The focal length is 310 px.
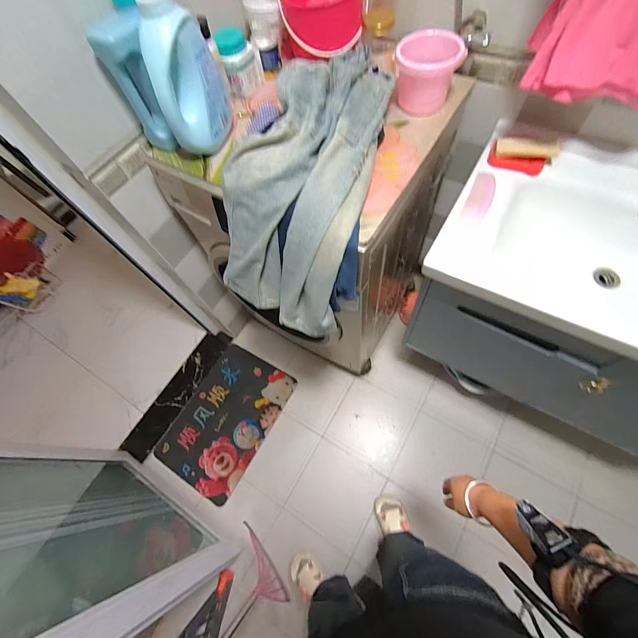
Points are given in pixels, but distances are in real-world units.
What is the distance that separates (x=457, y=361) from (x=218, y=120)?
1095 mm

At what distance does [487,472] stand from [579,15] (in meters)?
1.328

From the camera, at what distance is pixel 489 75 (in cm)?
79.1

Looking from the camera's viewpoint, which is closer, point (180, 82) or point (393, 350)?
point (180, 82)

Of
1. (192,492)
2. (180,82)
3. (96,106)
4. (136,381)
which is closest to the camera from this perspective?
(180,82)

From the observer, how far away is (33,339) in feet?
5.546

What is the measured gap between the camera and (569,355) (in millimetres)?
710

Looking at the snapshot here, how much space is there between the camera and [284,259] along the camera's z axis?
0.634 meters

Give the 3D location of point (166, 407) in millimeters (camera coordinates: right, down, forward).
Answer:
(-710, 413, 1460)

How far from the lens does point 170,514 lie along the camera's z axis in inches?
50.49

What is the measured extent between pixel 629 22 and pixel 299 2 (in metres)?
0.656

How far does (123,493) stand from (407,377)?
4.164 feet

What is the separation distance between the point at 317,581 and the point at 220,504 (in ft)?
1.491

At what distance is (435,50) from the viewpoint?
25.91 inches

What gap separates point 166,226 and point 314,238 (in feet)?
1.860

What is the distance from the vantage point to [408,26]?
0.791 m

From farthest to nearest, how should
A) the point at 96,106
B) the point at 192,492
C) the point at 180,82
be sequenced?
the point at 192,492 > the point at 96,106 > the point at 180,82

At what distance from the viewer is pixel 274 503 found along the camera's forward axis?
1.233 m

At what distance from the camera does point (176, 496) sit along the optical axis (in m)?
1.265

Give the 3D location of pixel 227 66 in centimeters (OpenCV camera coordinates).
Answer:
(-21.9, -60.5, 75.0)

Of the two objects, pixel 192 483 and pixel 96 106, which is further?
pixel 192 483

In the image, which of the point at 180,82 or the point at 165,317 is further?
the point at 165,317

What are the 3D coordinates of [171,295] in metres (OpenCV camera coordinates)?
(-0.587, -0.093, 1.247)
